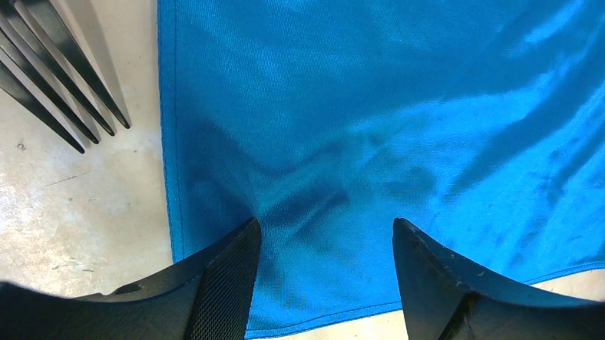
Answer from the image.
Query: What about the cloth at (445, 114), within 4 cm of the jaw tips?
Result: No.
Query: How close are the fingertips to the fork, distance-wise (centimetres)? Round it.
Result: ~13 cm.
